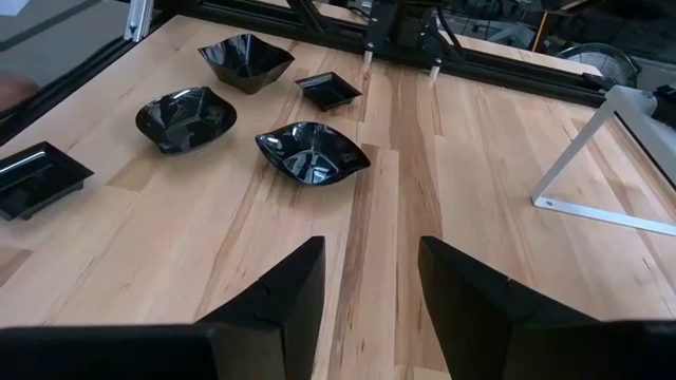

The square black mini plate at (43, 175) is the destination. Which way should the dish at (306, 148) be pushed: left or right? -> left
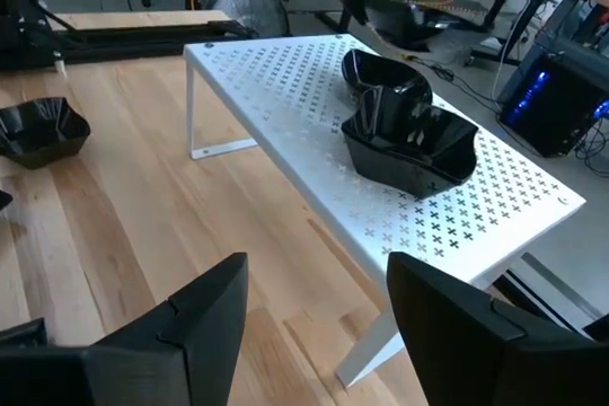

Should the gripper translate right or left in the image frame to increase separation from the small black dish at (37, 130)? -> right
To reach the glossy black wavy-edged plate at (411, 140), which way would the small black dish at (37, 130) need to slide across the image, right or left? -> right
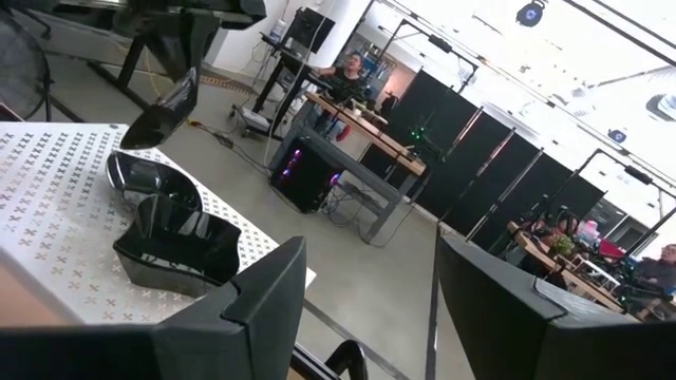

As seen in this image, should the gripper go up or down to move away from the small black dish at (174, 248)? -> up
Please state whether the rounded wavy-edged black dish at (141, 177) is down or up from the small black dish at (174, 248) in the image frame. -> up
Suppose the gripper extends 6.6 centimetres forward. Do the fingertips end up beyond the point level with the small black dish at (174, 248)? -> no
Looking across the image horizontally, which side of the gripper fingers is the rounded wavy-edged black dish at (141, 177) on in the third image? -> left
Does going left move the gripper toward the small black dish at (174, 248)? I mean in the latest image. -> yes
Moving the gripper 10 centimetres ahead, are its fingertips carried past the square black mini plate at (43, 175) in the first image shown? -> no
